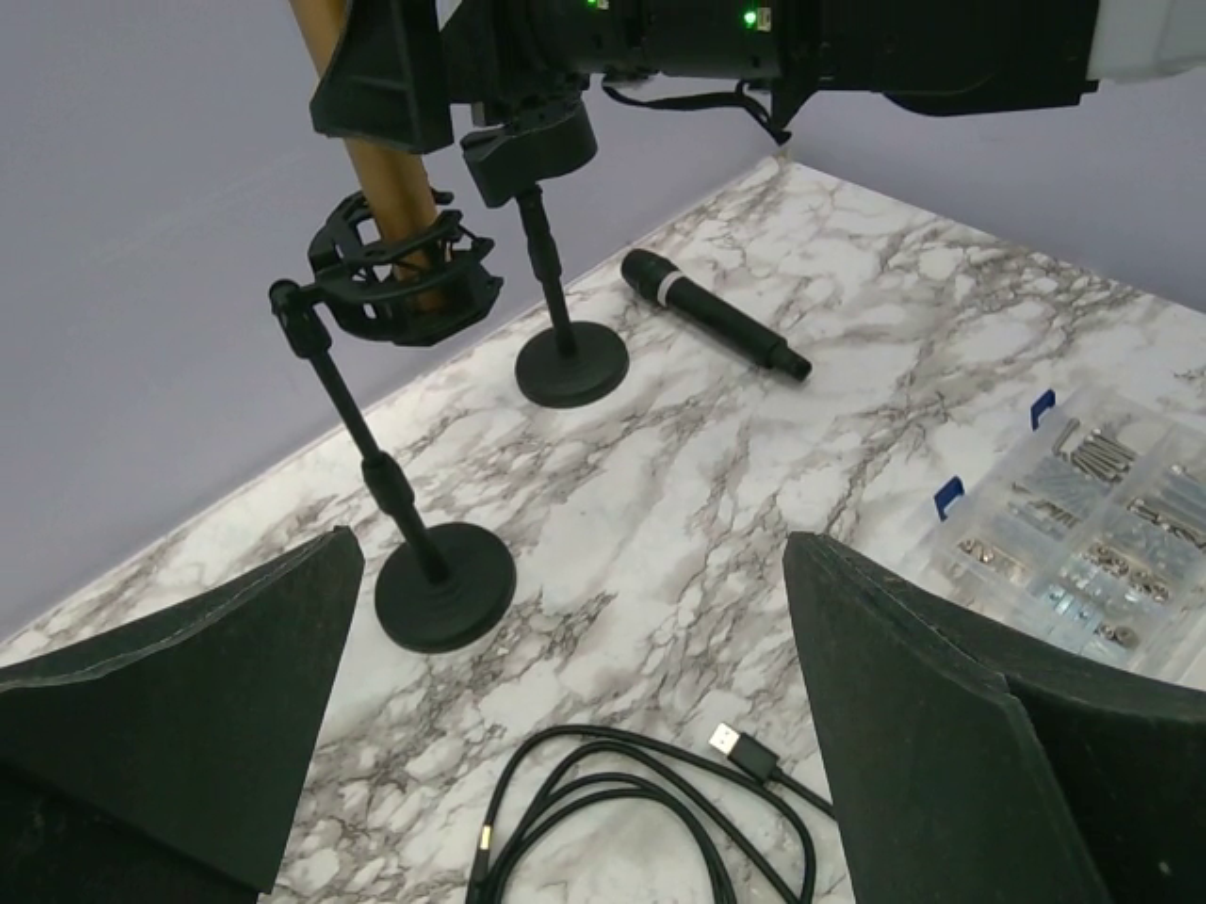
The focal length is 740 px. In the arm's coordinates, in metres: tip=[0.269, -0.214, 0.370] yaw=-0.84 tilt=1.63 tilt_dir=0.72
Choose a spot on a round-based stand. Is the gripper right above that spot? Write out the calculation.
Round-based stand: pixel (424, 616)
Where the gripper would land: below the picture
Offset right in the picture ≈ -0.177 m
Offset up in the picture ≈ 0.199 m
Picture right, in the arm's axes = (cos(yaw), sin(yaw)) = (cos(-0.84), sin(-0.84)) = (0.667, -0.745)
Picture up, in the arm's axes = (-sin(yaw), cos(yaw)) = (0.745, 0.667)
Move = offset right × picture right + offset up × picture up = -0.177 × (0.667, -0.745) + 0.199 × (0.745, 0.667) = (0.030, 0.265) m
Goal = tip + move = (0.269, -0.214) + (0.030, 0.265) = (0.299, 0.051) m
Distance to move = √(0.030² + 0.265²) = 0.267 m
Lined up (within 0.02 m)? 0.267 ≥ 0.02, so no
